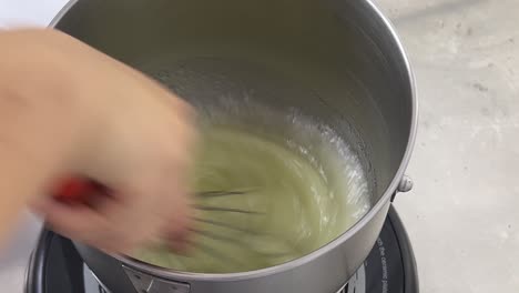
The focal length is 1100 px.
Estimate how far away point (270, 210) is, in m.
1.077
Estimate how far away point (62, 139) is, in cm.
67.7
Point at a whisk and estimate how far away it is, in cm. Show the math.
Location: (91, 187)
Endpoints: (60, 184), (288, 251)
Apparent size = √((288 - 60)² + (251 - 184)²) = 238 px
Real size ≈ 16.0 cm
Distance from the camera = focal length · real size / apparent size = 1100 · 16.0 / 238 = 73.9 cm
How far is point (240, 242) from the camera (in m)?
1.022
